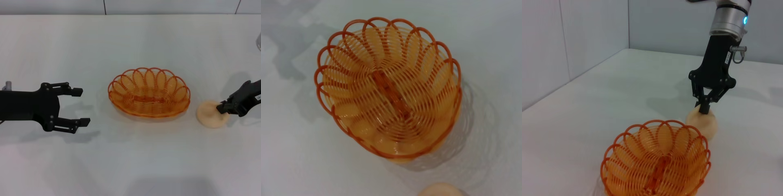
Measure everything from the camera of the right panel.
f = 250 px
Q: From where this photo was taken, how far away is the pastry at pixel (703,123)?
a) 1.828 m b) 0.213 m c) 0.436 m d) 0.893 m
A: c
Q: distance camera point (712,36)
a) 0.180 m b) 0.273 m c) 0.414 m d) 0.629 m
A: c
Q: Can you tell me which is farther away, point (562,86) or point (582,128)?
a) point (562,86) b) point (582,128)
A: a
